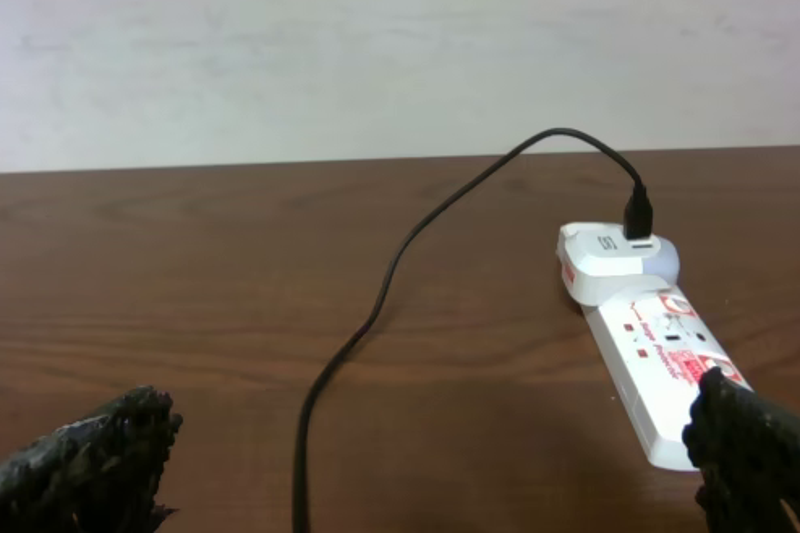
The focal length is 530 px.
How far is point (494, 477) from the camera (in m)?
0.262
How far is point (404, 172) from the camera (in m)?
0.583
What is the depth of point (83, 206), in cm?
54.5
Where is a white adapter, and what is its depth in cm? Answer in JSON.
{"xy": [659, 347], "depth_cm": 30.0}
